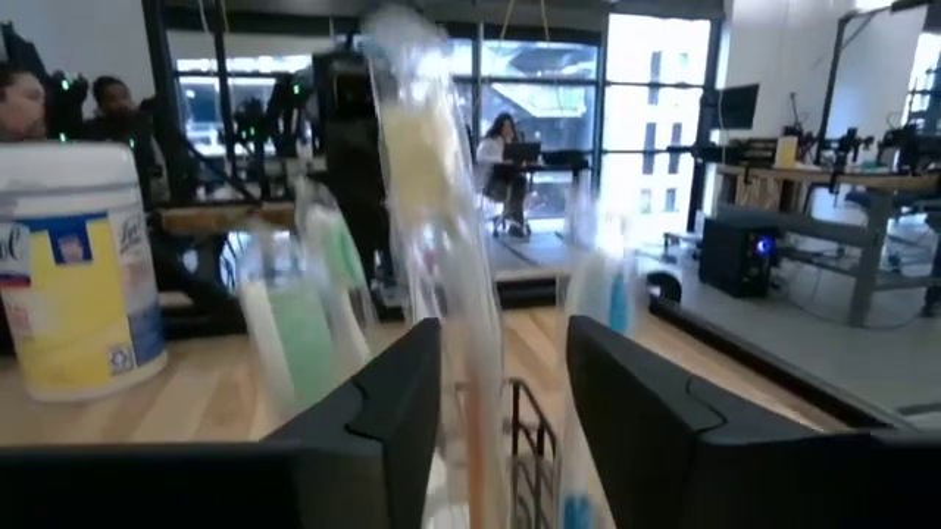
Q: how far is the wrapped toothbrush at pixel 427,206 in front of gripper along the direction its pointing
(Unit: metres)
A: Roughly 0.049 m.
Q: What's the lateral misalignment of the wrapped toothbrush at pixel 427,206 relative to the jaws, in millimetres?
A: Left by 23 mm.
